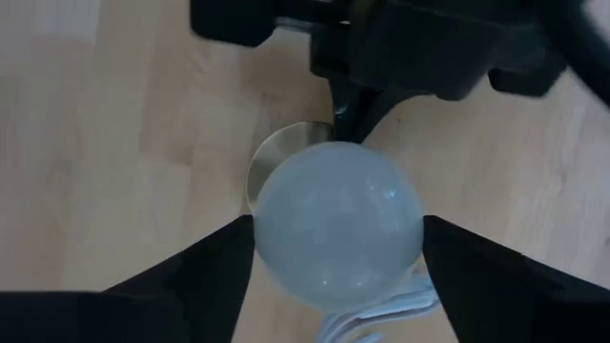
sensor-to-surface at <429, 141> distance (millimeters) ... 246
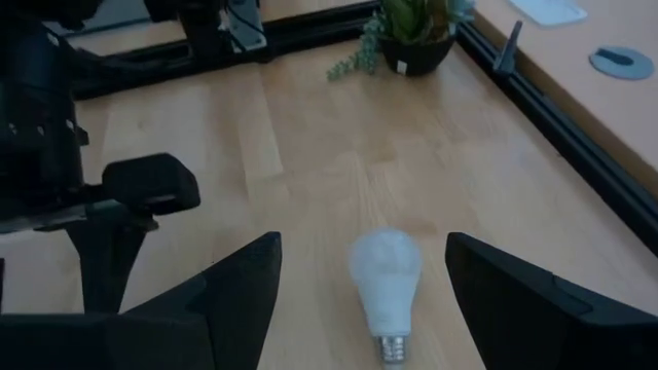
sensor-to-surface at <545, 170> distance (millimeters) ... 354
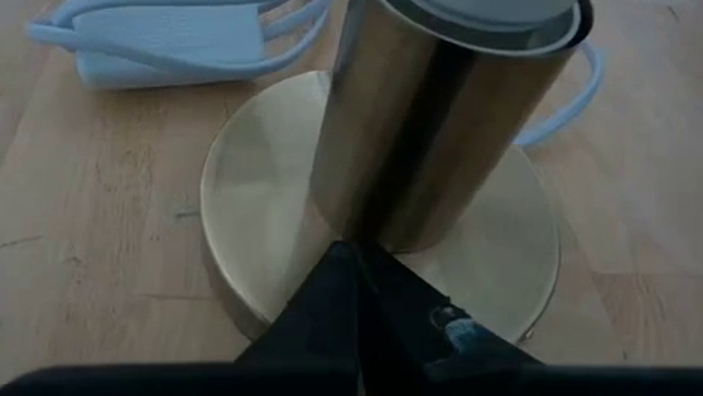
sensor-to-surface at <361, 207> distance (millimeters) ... 104
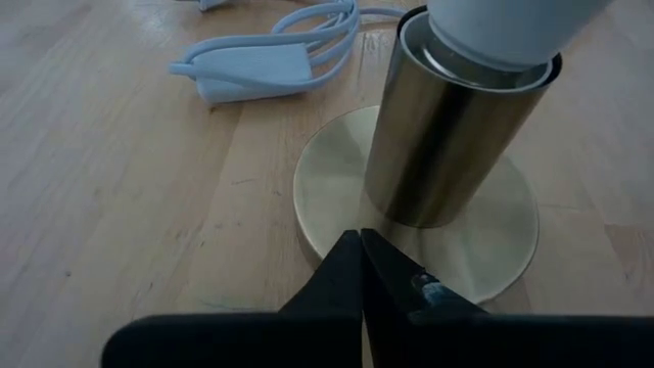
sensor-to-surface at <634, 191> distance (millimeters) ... 157
